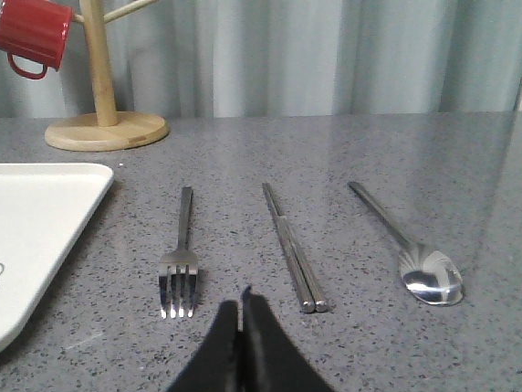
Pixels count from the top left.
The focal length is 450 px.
Laterally, the fork at (178, 265) lies away from the gripper tips by 1.5 inches left.
Looking down the gripper's axis, the fingertips are behind the fork at (178, 265) by 5.7 inches.
From the fingertips, the distance to the tray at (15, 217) comes to 12.1 inches.
